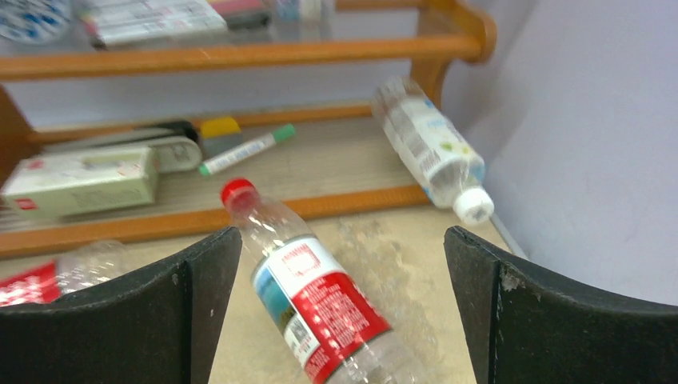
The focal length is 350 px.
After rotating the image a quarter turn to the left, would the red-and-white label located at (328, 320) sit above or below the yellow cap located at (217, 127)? above
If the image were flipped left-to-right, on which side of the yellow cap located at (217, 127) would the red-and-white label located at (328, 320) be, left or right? left
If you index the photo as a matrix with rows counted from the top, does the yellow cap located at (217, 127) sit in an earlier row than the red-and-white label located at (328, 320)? yes
